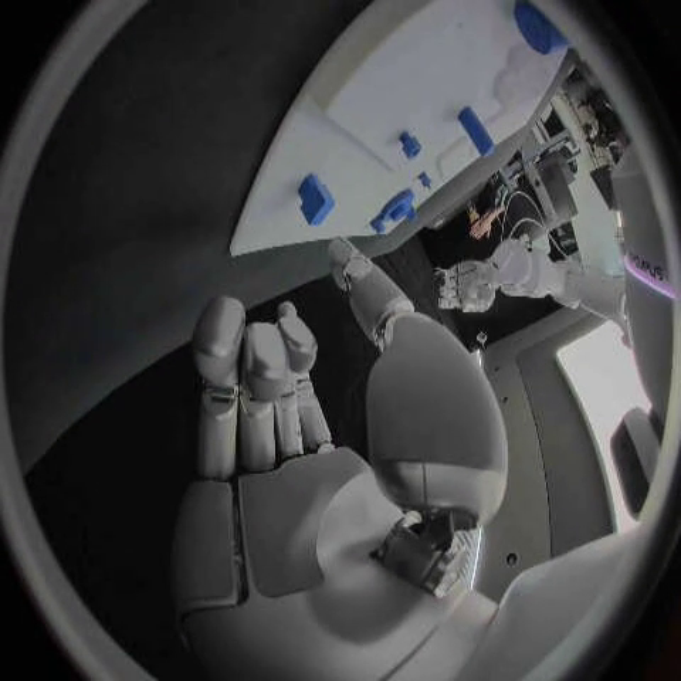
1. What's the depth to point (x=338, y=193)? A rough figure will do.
The distance from the camera to point (x=338, y=193) is 16 centimeters.
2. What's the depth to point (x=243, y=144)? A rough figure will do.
The distance from the camera to point (x=243, y=144) is 7 centimeters.
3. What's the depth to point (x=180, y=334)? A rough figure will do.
The distance from the camera to point (x=180, y=334) is 18 centimeters.
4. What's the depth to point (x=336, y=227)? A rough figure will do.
The distance from the camera to point (x=336, y=227) is 23 centimeters.
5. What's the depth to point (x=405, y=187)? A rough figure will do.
The distance from the camera to point (x=405, y=187) is 23 centimeters.
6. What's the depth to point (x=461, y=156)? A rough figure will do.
The distance from the camera to point (x=461, y=156) is 20 centimeters.
